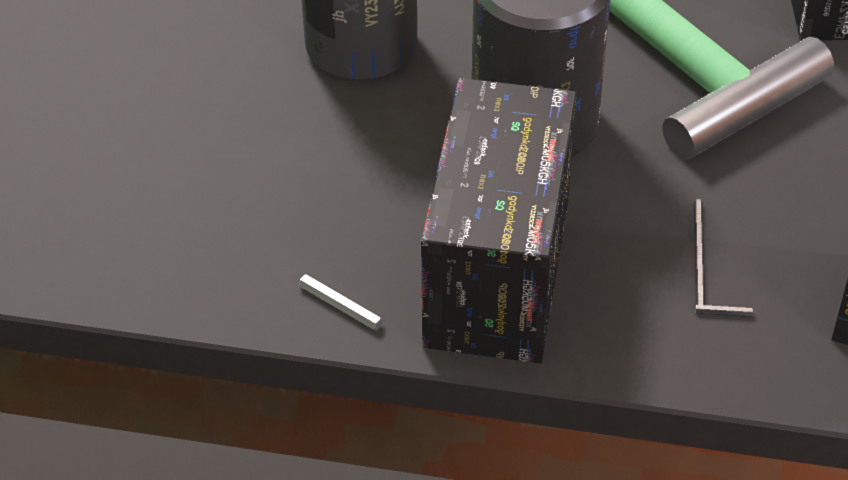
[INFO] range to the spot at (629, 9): 107.8 cm
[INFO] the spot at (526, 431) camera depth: 172.1 cm
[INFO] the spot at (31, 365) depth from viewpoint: 177.7 cm
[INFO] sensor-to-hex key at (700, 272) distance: 96.3 cm
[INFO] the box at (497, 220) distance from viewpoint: 87.9 cm
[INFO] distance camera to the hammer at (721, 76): 103.6 cm
